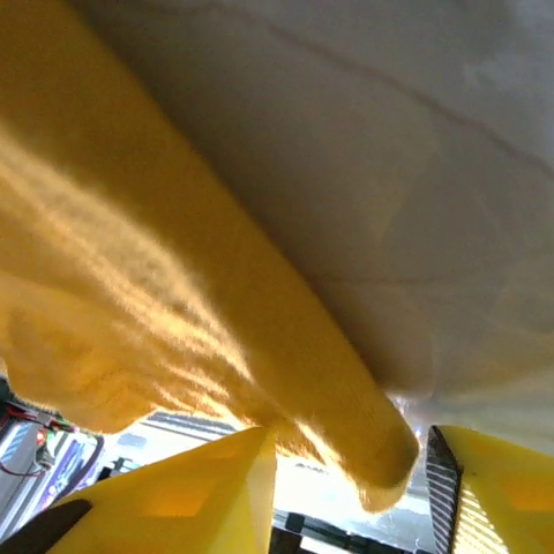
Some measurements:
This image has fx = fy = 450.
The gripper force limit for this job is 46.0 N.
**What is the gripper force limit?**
The gripper force limit is 46.0 N.

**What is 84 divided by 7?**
84 divided by 7 is 12.

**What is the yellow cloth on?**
The yellow cloth is on a grey, marble-like surface.

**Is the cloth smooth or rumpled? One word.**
Rumpled

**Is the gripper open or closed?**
The gripper is open.

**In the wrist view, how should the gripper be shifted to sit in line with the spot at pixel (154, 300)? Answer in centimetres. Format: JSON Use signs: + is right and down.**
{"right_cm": -3.2, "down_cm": -3.7}

